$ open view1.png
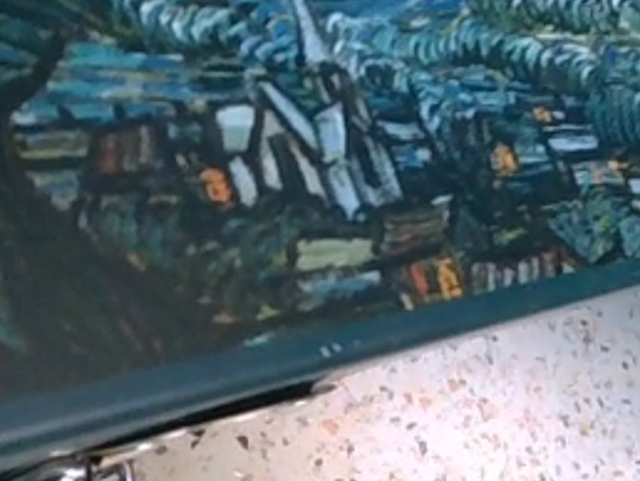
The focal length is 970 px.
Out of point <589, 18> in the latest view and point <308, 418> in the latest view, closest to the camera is point <589, 18> in the latest view.
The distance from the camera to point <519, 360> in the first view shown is 0.210 metres.
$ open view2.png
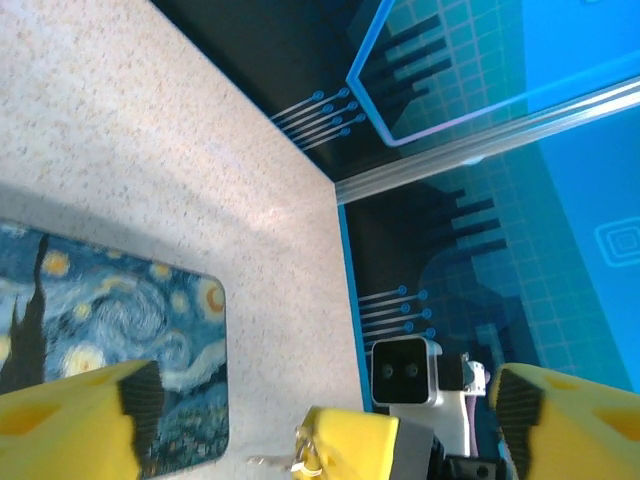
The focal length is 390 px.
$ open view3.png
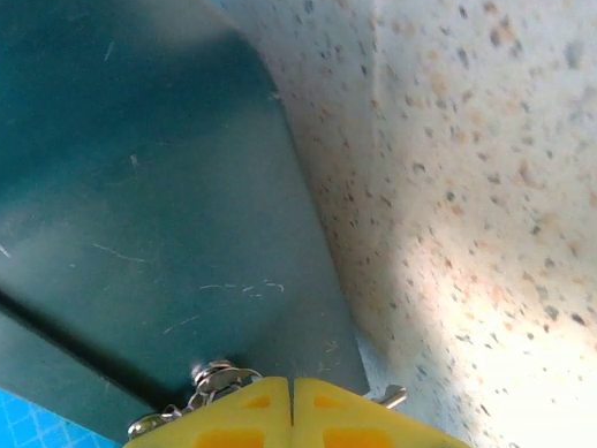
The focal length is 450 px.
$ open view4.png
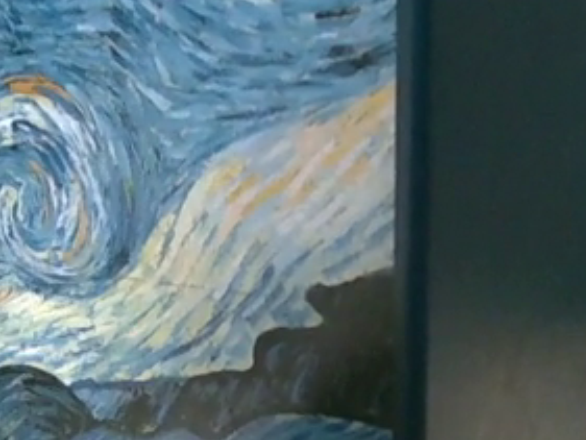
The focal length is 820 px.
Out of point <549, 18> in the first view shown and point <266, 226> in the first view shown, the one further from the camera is point <549, 18> in the first view shown.
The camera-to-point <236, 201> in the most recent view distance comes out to 0.085 metres.
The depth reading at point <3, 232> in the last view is 0.109 metres.
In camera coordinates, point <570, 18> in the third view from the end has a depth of 0.566 metres.
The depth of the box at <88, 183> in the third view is 0.068 metres.
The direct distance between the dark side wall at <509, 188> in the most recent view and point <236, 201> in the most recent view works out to 0.032 metres.
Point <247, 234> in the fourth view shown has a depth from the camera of 0.085 metres.
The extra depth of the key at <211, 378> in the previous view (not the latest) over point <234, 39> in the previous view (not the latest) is 0.036 metres.
